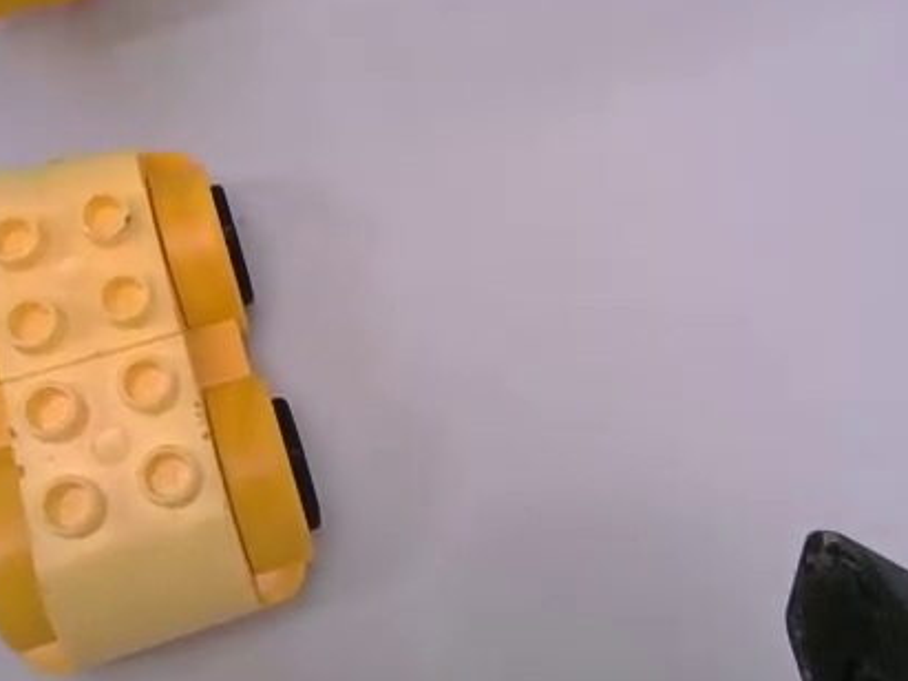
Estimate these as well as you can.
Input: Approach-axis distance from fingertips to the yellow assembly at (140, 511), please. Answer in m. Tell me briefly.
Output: 0.039 m in the pointing direction.
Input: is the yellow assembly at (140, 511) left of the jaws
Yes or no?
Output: Yes
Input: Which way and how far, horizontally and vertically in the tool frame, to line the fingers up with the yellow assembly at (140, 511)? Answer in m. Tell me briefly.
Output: Move 0.038 m left and 0.024 m down.
